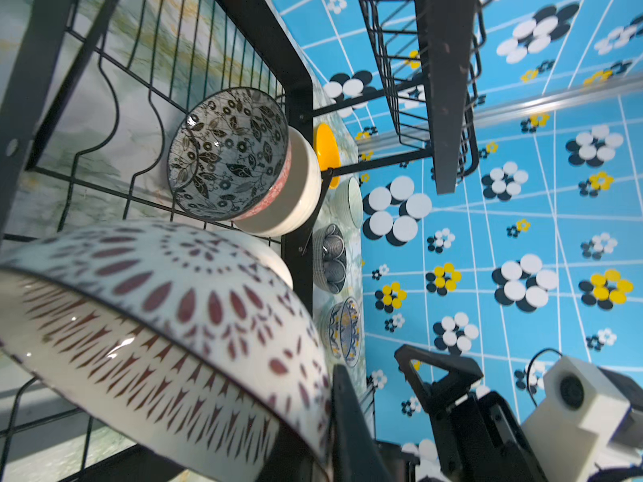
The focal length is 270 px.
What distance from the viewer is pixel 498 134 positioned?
79.4cm

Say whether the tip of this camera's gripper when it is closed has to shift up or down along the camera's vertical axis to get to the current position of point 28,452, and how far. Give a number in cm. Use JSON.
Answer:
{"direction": "down", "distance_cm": 6.7}

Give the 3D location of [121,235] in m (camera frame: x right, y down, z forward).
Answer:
(-0.050, -0.002, 0.067)

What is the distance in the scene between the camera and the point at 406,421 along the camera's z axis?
2.513ft

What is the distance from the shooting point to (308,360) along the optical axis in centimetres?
7.2

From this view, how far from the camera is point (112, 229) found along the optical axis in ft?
0.224

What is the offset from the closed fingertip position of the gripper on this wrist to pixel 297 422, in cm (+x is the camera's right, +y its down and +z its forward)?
(-0.4, -0.9, -3.8)

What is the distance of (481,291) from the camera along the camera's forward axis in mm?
746

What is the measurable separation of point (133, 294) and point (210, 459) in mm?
102

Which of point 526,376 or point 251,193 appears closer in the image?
point 251,193

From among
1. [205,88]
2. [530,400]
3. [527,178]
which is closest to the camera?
[205,88]

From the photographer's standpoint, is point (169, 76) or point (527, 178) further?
point (527, 178)

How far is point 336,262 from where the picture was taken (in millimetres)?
527

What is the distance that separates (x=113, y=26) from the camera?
0.207 m

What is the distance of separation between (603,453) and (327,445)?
0.225 metres

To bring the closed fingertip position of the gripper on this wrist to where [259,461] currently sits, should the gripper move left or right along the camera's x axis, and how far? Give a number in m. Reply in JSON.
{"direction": "left", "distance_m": 0.023}

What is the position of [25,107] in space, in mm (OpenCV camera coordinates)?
(-141, -59, 124)

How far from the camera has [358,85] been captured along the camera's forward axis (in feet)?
2.230

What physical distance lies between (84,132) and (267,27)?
0.839ft

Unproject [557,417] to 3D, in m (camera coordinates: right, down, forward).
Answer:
(0.164, 0.116, 0.197)

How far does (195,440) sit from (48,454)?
12.3 centimetres

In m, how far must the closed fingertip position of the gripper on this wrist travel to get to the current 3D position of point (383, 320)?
0.780

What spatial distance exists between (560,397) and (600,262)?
0.679 metres

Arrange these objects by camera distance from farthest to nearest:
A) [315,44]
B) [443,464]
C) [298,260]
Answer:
[315,44], [298,260], [443,464]

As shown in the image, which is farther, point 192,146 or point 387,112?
point 387,112

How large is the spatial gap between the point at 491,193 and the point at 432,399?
0.690m

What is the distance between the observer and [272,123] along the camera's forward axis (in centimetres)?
24.4
